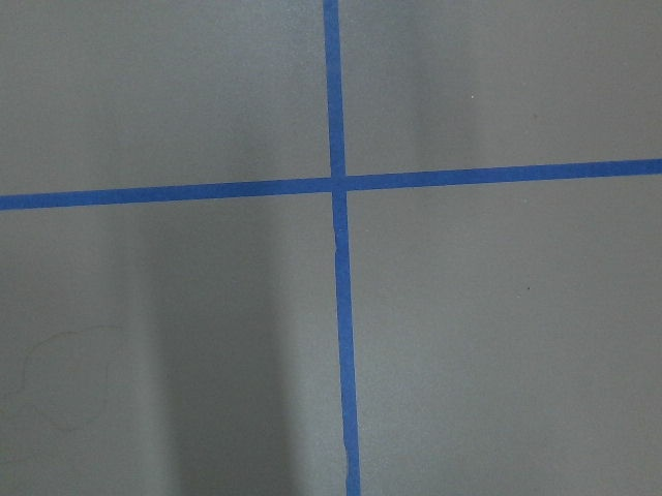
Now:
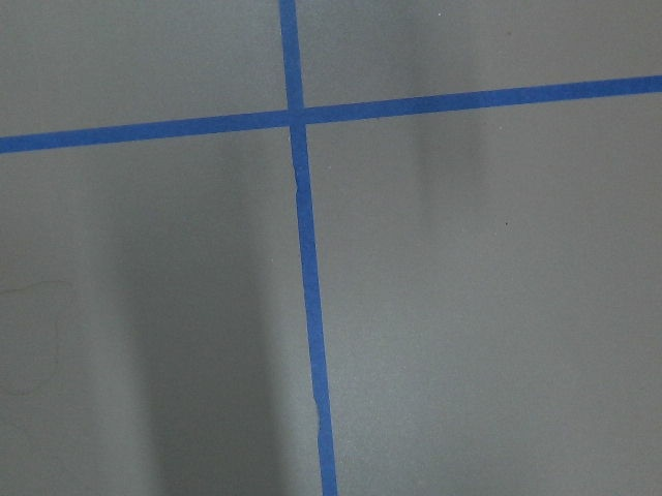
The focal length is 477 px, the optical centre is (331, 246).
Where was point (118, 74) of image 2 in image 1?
[177, 140]
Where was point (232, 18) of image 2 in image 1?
[283, 93]
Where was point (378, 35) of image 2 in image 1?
[415, 113]
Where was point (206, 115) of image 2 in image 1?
[256, 179]
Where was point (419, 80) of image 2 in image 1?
[452, 154]
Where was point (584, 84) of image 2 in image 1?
[603, 163]
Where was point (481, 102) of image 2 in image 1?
[508, 177]
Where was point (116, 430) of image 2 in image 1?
[156, 467]
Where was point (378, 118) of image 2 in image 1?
[413, 187]
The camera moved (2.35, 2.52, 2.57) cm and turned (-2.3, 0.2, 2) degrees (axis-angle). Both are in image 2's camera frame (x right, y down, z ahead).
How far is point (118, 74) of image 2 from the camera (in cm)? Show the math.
Same point in image 1: (177, 140)
Lens distortion: small
Corrected for the turn = (177, 140) rotated by (2.3, -0.2, -2) degrees = (170, 125)
Parallax in x = 170 - 118 = 52 px
Pixels from centre = 170 - 331 = -161 px
Depth = (focal length * move right - pixels from centre * move ahead) / parallax = (477 * 2.35 - (-161) * 2.57) / 52 = (1120.95 - (-413.77)) / 52 = 1534.72 / 52 = 29.5 cm
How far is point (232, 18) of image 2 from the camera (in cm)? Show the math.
Same point in image 1: (283, 93)
Lens distortion: small
Corrected for the turn = (283, 93) rotated by (2.3, -0.2, -2) degrees = (275, 73)
Parallax in y = 73 - 18 = 55 px
Pixels from centre = 73 - 246 = -173 px
Depth = (focal length * move down - pixels from centre * move ahead) / parallax = (477 * 2.52 - (-173) * 2.57) / 55 = (1202.04 - (-444.61)) / 55 = 1646.65 / 55 = 29.9 cm
